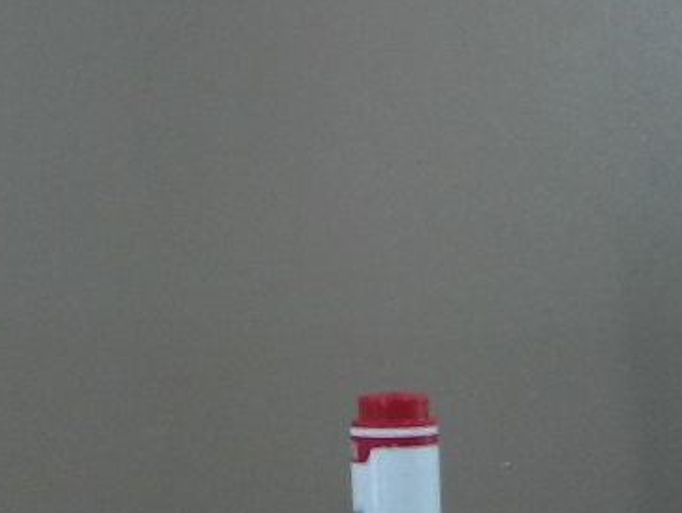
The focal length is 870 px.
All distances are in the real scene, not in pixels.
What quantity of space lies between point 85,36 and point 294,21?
0.090m

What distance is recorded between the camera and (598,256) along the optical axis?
0.357 meters

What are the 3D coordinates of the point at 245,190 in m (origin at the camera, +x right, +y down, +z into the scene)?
(-0.039, -0.027, 0.354)

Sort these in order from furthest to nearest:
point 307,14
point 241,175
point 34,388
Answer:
point 307,14 > point 241,175 > point 34,388

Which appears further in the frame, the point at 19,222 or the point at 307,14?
the point at 307,14

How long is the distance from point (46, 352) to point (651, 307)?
23.6 cm

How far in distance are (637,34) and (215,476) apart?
26.5cm

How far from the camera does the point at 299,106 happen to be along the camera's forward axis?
36.8 cm

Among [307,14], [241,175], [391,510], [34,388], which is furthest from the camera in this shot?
[307,14]

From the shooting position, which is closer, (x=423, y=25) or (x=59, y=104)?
(x=59, y=104)

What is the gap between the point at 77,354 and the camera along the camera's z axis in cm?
32.9

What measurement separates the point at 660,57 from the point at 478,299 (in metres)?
0.146

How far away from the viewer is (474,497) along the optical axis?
325mm

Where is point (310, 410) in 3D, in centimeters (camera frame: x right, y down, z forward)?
(-1.1, 5.7, 32.9)

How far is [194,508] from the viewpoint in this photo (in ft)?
1.037

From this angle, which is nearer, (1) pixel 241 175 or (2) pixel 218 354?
(2) pixel 218 354

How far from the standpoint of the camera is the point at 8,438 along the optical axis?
1.042 ft

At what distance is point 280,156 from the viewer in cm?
36.0

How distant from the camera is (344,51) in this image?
1.239ft

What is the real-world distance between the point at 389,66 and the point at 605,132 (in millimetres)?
98

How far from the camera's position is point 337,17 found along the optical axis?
38.3cm

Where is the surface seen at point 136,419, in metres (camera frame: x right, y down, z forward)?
(-0.075, 0.059, 0.323)

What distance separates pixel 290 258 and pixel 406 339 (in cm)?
5.6
